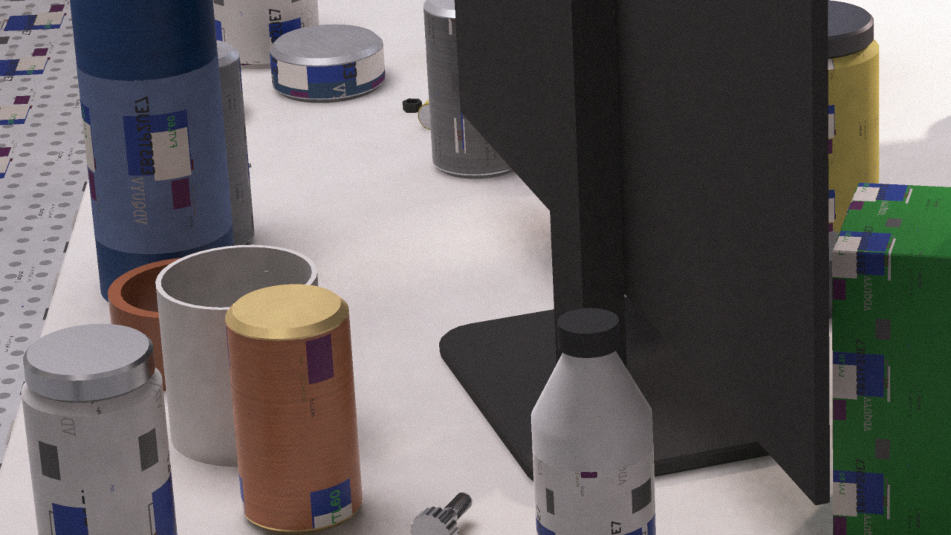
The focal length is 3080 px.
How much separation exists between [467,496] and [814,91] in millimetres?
351

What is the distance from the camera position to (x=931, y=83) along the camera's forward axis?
88.71 inches

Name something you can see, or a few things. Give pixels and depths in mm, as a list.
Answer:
- nut (411, 105): 2247 mm

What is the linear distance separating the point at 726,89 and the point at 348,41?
31.51 inches

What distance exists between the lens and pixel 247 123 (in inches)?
88.44

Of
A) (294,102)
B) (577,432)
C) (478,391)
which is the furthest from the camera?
(294,102)

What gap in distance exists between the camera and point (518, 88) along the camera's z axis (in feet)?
6.207

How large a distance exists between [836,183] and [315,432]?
0.464 meters

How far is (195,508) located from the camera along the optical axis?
1.692 m

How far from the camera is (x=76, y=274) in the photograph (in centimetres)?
200.3

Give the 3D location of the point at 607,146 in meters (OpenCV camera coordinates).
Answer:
(0.073, -0.067, 1.707)

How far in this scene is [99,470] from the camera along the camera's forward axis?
4.986 ft

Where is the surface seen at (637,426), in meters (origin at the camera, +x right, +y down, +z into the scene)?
(0.079, 0.077, 1.495)

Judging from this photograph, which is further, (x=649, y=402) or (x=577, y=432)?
(x=649, y=402)

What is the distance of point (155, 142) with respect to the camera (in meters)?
1.896

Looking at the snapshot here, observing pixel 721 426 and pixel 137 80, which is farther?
pixel 137 80

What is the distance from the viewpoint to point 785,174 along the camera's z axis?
1.471 meters

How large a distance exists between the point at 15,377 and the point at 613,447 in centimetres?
207.3
